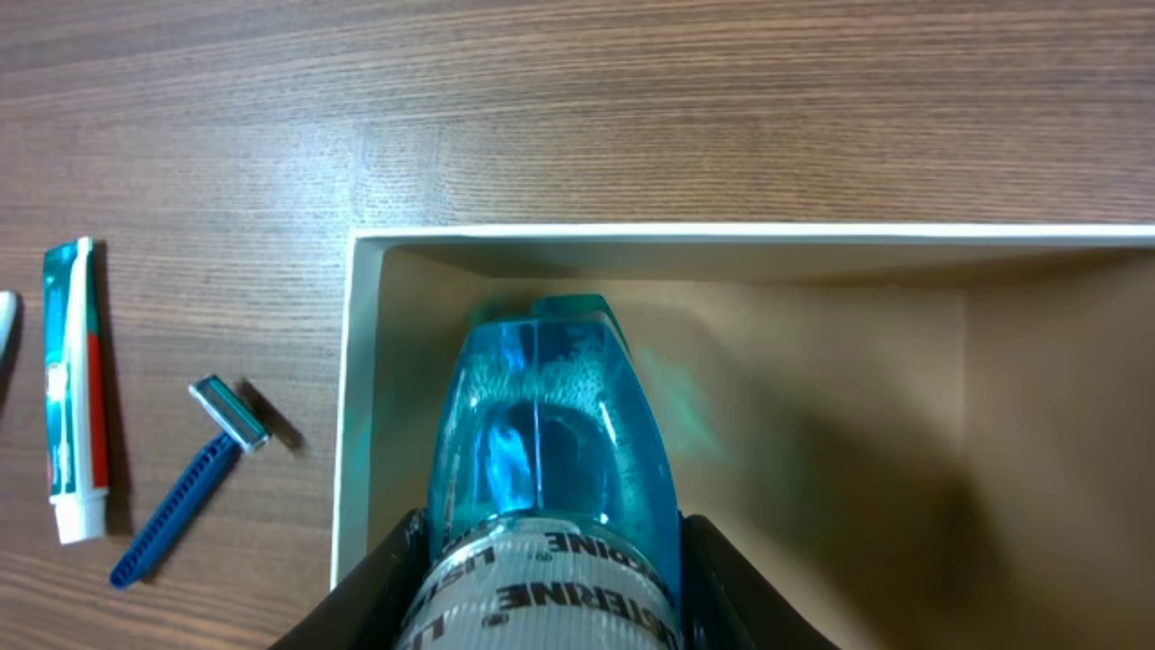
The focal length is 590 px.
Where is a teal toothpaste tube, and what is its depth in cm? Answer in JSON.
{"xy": [74, 396], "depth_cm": 27.0}
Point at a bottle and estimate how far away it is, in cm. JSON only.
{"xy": [554, 547], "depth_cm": 7.1}
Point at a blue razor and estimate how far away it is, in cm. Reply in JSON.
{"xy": [242, 436], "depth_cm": 24.9}
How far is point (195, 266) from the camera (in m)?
0.28
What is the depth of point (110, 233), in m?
0.29
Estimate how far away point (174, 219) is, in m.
0.28
